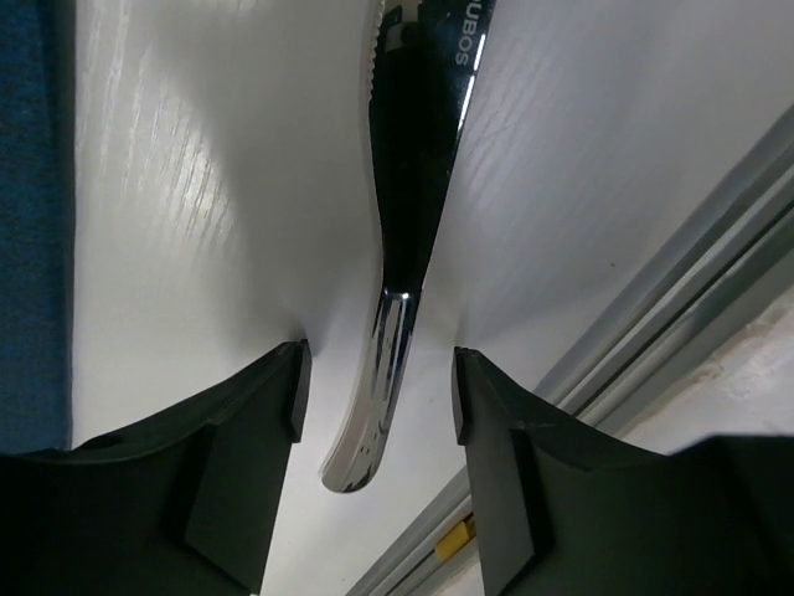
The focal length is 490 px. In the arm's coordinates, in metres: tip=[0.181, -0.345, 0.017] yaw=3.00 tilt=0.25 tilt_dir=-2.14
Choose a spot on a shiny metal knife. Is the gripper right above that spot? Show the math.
Shiny metal knife: at (431, 40)
Spot straight below the gripper: (376, 352)
Error right in the picture ~ 0.013 m
Error up in the picture ~ 0.087 m
Picture right, in the arm's axes = (cos(yaw), sin(yaw)) = (cos(3.00), sin(3.00)) = (-0.990, 0.141)
Picture up, in the arm's axes = (-sin(yaw), cos(yaw)) = (-0.141, -0.990)
Move = error right * picture right + error up * picture up = 0.013 * (-0.990, 0.141) + 0.087 * (-0.141, -0.990) = (-0.025, -0.084) m
New position = tip + move = (0.181, -0.345) + (-0.025, -0.084) = (0.156, -0.429) m
Length of the move = sqrt((-0.025)**2 + (-0.084)**2) = 0.088 m
Lined up (within 0.02 m)? 0.088 >= 0.02, so no
